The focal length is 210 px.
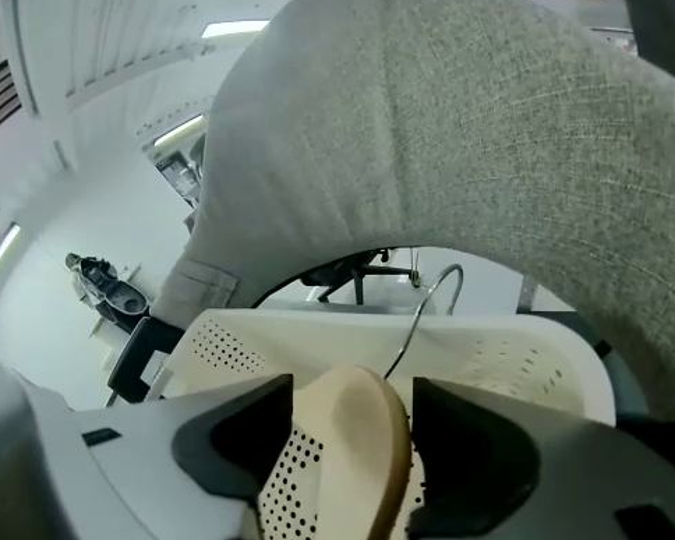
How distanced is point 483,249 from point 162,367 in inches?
14.44

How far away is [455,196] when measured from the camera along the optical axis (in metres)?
0.135

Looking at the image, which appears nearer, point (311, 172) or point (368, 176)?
point (368, 176)

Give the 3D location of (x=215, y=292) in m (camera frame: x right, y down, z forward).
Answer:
(-0.165, 0.029, 0.265)

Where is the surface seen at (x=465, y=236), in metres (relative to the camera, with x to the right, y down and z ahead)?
(0.100, -0.027, 0.149)

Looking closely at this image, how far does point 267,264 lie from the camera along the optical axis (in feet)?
0.895

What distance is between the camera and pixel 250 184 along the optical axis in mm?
227

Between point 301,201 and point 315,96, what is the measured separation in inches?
4.16

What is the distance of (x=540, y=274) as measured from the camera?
101 mm

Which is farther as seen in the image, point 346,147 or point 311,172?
point 311,172

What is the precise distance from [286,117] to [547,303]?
80.0 centimetres

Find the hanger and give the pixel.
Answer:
(367, 443)

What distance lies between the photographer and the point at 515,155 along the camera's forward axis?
8.1 centimetres

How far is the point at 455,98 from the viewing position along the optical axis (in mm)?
90

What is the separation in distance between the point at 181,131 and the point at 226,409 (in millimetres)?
5651

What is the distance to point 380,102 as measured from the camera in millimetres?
131

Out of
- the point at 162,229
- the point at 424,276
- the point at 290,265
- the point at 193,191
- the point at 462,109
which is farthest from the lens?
the point at 193,191

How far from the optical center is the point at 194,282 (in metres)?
0.248
